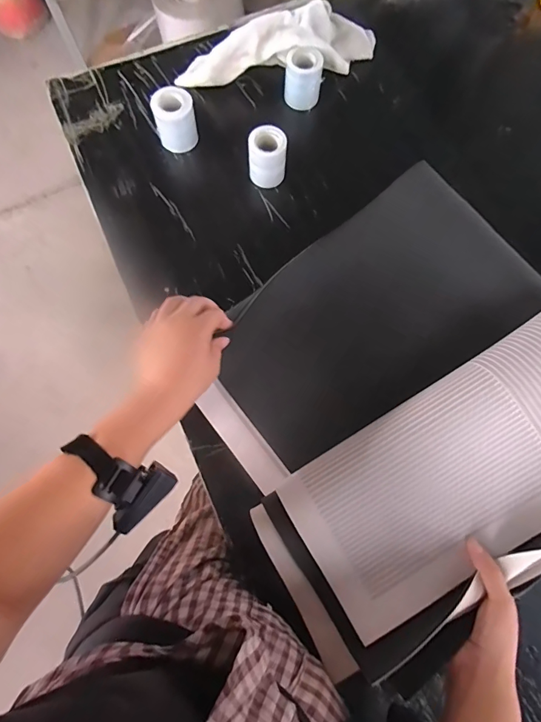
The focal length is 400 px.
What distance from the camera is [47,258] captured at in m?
1.541

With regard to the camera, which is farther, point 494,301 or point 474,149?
point 474,149

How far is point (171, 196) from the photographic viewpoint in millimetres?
623

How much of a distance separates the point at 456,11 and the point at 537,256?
0.479 m

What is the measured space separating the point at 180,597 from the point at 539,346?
1.538 ft

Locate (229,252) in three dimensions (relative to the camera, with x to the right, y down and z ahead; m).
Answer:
(-0.060, -0.159, 0.594)

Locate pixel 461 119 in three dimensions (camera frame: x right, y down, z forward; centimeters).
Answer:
(31.6, -40.0, 66.9)

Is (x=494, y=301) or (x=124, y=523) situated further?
(x=494, y=301)

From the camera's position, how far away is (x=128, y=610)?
1.231 feet

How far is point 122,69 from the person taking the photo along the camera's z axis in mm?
677

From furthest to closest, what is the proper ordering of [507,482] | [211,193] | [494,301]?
[211,193], [494,301], [507,482]

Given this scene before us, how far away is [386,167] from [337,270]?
0.227m

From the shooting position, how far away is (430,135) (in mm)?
661

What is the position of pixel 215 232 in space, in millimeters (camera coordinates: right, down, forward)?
(-82, -192, 605)

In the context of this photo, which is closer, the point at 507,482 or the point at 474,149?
the point at 507,482

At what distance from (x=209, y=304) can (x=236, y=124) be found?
0.392 m

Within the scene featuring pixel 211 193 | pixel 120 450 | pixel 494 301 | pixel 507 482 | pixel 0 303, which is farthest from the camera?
pixel 0 303

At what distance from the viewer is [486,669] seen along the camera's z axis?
0.360m

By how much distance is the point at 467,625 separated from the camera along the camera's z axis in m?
0.385

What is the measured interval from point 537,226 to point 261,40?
51.7 centimetres

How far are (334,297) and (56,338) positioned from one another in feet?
4.081

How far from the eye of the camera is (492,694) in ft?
1.138

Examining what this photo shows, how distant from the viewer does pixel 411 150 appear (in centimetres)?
65.2
